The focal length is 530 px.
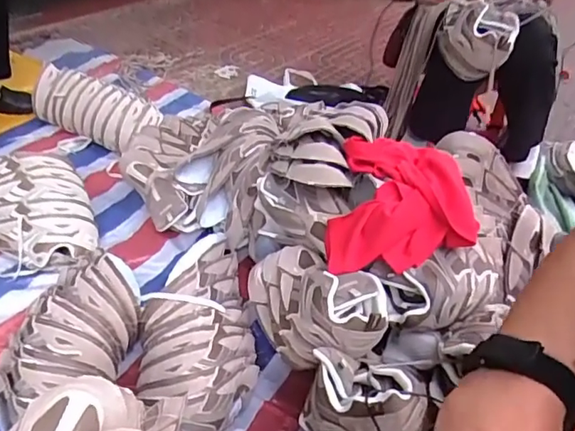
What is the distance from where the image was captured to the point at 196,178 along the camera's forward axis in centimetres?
108.3

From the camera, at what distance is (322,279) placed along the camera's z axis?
0.781 metres

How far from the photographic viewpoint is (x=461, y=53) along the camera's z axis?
1052 millimetres

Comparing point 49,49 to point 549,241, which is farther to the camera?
point 49,49

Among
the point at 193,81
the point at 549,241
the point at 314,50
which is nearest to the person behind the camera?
the point at 549,241

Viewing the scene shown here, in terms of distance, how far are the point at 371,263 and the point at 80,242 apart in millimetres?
557

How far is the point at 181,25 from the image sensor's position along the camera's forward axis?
6.302 feet

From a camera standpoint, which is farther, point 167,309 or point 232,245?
point 232,245

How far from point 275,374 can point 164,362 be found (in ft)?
0.799

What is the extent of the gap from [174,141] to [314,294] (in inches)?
22.18

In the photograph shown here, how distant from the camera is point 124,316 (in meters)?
0.862

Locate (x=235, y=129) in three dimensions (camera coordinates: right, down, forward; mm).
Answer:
(-102, -168, 1029)

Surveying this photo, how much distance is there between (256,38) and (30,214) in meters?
1.250

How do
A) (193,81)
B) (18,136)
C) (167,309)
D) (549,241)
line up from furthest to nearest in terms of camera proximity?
(193,81), (18,136), (549,241), (167,309)

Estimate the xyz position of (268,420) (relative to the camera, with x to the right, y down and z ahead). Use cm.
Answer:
(-3.1, 33.8, 86.4)

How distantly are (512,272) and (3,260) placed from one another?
38.84 inches

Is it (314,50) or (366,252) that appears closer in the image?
(366,252)

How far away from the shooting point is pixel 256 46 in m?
1.913

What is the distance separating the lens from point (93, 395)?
54.0cm

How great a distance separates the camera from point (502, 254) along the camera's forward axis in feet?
3.177

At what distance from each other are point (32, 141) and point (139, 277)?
1.695 feet

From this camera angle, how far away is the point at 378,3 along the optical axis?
2.239 metres

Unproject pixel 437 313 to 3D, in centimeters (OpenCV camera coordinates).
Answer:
(21.5, 14.0, 75.3)
